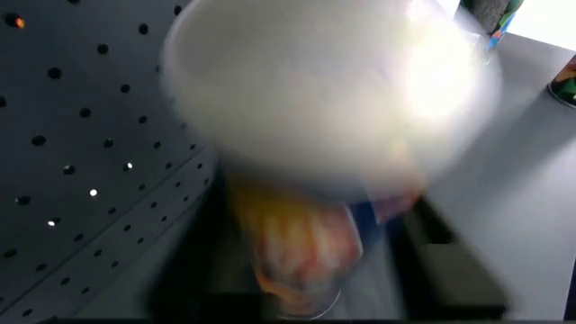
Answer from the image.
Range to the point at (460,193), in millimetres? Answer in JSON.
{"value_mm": 280}
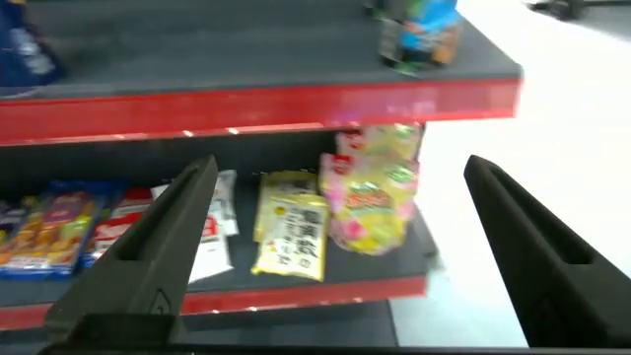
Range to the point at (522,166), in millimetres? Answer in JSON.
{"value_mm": 1646}
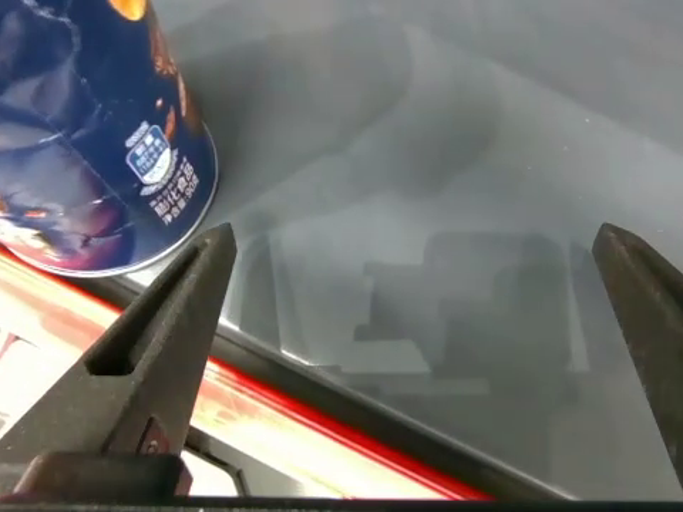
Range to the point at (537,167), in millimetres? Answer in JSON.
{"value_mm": 162}
